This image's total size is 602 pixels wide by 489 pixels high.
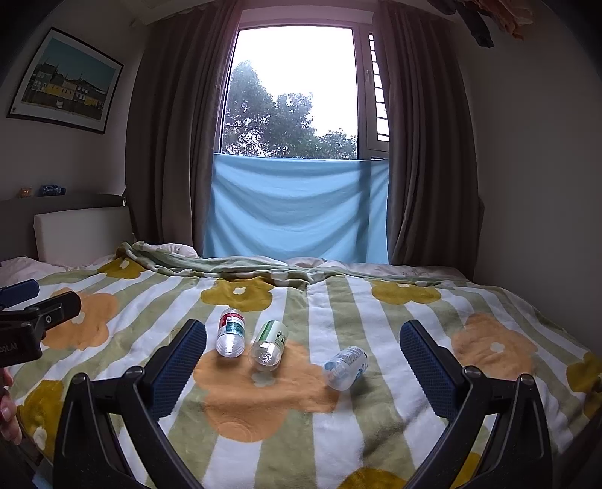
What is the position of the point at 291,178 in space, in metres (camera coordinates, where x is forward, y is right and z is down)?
(1.256, -0.051, -0.443)

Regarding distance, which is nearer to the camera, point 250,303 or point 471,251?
point 250,303

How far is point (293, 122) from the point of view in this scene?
1.223 meters

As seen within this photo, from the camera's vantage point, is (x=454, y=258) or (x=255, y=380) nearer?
(x=255, y=380)

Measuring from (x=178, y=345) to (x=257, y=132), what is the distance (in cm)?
140.3

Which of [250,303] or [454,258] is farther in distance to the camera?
[454,258]

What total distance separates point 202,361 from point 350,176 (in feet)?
3.890

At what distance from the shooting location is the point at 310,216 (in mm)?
1295

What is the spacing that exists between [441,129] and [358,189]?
63.5cm

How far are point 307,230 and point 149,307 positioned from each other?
3.071 feet

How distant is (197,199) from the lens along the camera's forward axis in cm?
113.3

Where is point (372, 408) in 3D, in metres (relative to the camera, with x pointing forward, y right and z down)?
(0.306, 0.117, 0.246)

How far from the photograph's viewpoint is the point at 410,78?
909 mm

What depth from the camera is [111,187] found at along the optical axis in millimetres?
992

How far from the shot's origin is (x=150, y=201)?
3.607ft

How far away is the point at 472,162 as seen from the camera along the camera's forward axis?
96.7cm

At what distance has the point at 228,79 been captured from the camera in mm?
1120

